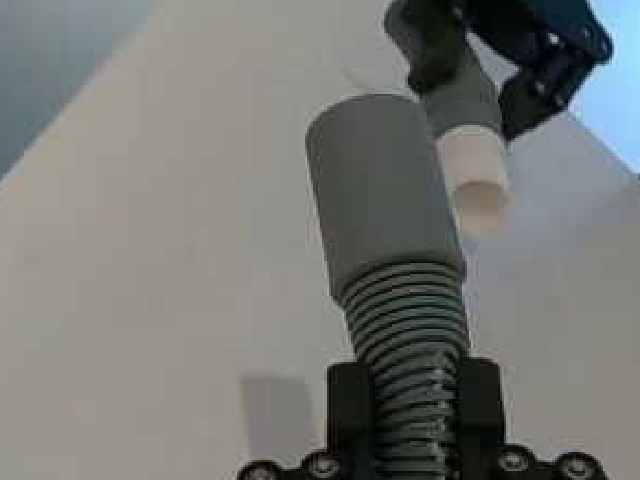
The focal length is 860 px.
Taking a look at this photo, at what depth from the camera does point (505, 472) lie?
0.145 m

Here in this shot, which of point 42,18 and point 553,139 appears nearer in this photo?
point 553,139

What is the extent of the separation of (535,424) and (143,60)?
0.963 feet

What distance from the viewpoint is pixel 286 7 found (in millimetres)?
554

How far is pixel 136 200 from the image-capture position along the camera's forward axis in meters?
0.381

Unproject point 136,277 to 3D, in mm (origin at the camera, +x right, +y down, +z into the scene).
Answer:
(-74, 16, 358)

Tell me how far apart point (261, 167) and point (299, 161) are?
3.0cm

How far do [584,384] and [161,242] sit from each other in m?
0.308

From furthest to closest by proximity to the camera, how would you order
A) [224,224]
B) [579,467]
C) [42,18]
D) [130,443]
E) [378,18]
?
[42,18] > [378,18] > [224,224] > [130,443] > [579,467]

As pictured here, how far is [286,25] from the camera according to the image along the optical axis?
21.35 inches

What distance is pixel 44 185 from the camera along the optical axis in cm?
35.3

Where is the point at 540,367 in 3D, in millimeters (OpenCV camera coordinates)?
(138, 80, 529)

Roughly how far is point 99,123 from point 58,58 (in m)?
0.776

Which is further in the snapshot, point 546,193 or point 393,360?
point 546,193

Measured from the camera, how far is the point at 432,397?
0.161 meters

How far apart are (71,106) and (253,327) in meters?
0.125

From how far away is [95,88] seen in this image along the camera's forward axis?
0.402 m

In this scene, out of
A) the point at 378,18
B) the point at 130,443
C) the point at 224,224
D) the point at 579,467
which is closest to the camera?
the point at 579,467

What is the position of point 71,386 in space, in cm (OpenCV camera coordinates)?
(-8.8, 5.3, 31.1)

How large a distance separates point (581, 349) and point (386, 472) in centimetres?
45.2

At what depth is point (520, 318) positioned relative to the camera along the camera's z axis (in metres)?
0.547

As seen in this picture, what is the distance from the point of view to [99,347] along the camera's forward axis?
329mm

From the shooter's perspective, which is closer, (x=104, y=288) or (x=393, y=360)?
(x=393, y=360)
